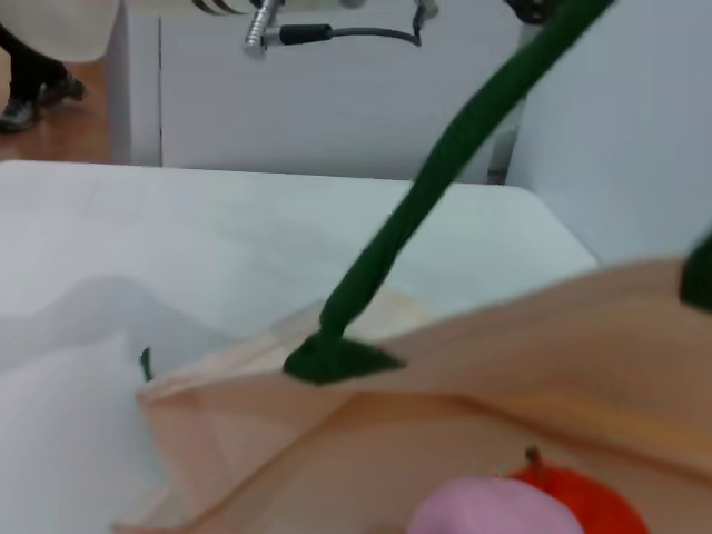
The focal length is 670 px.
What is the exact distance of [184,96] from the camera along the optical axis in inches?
26.93

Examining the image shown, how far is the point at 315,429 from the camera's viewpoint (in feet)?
1.272

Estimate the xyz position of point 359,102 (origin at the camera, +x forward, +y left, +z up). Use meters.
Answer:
(0.734, 0.004, 0.180)

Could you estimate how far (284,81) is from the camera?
2.300 ft

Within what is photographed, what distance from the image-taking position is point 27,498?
33.0 cm

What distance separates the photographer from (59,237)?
0.544 m

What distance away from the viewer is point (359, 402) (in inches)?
16.05

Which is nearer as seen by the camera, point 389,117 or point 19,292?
point 19,292

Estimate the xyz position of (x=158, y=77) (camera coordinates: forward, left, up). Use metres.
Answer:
(0.671, 0.203, 0.189)

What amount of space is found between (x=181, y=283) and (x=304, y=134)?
0.284m

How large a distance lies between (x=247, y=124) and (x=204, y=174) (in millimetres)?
73

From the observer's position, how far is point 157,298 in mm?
489

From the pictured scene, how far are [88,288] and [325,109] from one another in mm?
341

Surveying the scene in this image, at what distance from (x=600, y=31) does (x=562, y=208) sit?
174 mm

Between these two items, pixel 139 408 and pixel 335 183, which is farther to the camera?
pixel 335 183

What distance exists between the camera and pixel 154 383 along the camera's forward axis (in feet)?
1.318

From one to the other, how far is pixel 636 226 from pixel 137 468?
1.452 feet

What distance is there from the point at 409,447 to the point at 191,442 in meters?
0.120

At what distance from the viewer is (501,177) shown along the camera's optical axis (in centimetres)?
83.1

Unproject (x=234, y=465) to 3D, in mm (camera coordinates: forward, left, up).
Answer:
(359, 69, -105)

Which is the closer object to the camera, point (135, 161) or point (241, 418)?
point (241, 418)
